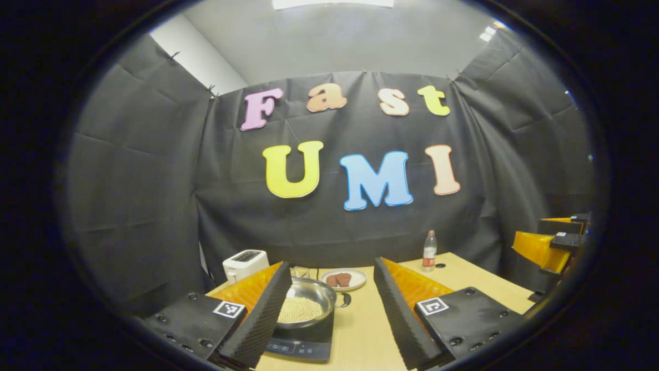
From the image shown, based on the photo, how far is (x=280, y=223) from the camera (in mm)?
926

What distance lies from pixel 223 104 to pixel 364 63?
2263 mm

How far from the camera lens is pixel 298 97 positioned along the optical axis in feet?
3.476

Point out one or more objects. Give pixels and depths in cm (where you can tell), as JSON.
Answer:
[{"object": "white toaster", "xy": [244, 262], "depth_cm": 60.1}, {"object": "bottle", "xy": [428, 251], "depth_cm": 67.7}, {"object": "steel pot", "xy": [306, 299], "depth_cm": 46.2}, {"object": "glass", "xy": [300, 272]}, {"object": "black induction cooktop", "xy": [304, 342]}]

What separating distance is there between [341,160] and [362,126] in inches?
10.94

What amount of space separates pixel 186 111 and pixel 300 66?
7.148 ft

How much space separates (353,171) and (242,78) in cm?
299.3

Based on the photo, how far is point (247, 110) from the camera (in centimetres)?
106.3

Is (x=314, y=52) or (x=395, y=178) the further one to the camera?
(x=314, y=52)

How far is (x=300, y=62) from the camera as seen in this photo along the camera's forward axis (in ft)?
7.025

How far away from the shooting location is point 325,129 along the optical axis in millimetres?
995

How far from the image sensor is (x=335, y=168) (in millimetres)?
955

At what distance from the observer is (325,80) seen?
1.078 meters

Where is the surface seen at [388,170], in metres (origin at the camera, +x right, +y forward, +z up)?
(0.325, 0.930, 0.094)

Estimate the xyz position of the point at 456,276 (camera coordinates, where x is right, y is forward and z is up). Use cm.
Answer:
(54.4, 51.6, -44.4)

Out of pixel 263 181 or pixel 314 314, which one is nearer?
pixel 314 314

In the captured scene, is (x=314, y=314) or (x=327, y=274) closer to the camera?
(x=314, y=314)

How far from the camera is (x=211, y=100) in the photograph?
113.4cm
